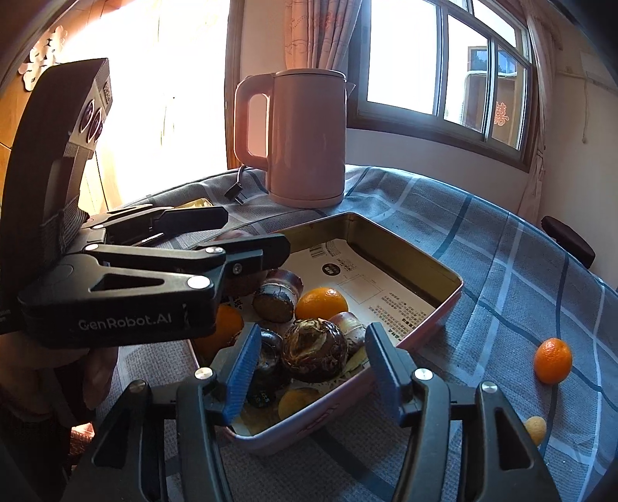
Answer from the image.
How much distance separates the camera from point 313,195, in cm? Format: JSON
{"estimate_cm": 37.0}
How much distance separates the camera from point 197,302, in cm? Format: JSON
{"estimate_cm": 6.7}
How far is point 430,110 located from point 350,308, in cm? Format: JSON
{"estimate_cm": 147.3}
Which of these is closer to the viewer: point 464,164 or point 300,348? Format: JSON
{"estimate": "point 300,348"}
